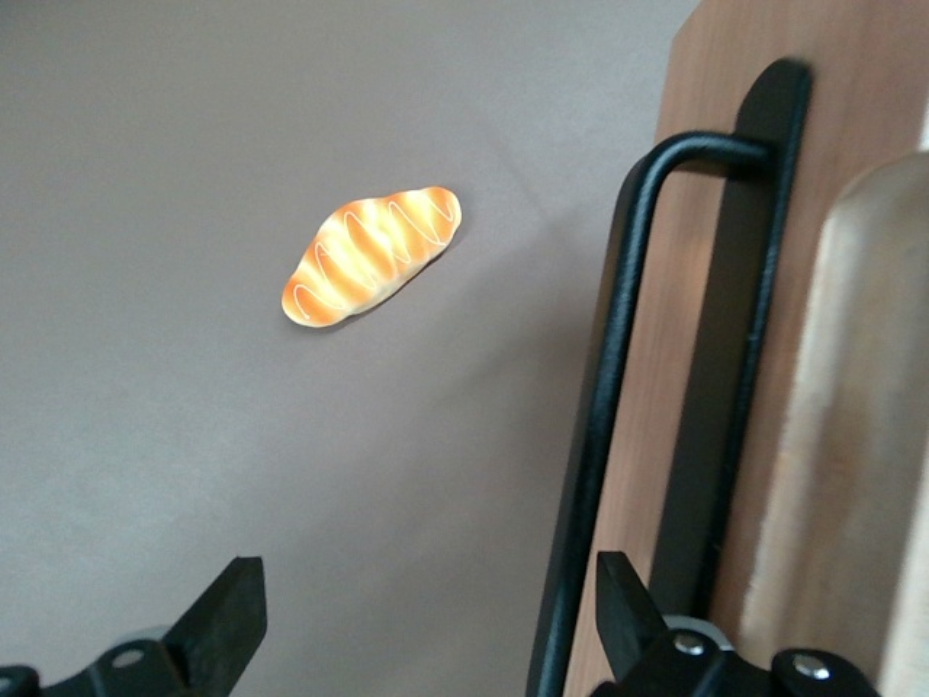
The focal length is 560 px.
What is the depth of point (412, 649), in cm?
40.5
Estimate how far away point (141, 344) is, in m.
0.385
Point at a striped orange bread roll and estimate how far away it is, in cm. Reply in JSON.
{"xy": [375, 243], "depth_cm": 35.9}
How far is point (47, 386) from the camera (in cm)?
38.5
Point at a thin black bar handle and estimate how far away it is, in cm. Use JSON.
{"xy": [698, 151], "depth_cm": 14.4}
